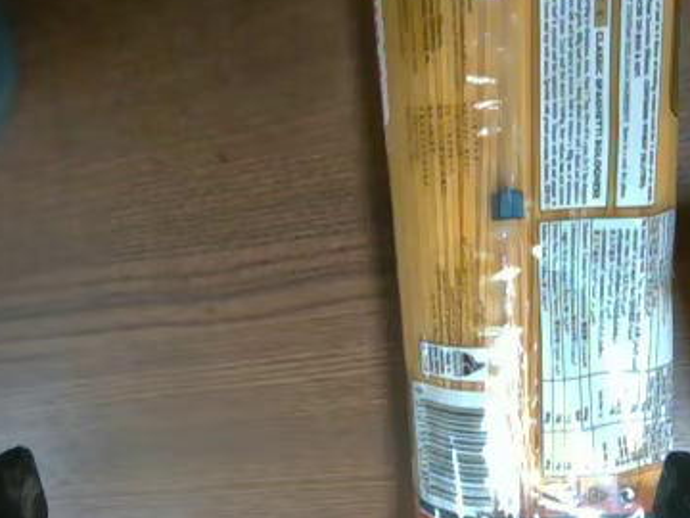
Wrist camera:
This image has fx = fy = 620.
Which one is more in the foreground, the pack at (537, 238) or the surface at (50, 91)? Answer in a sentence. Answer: Comparing how far the pack at (537, 238) and the surface at (50, 91) are from the camera, the nearer is the pack at (537, 238).
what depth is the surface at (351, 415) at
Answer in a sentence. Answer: The camera is separated from the surface at (351, 415) by 240 millimeters.
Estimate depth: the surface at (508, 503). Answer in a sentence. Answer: In camera coordinates, the surface at (508, 503) has a depth of 195 millimeters.
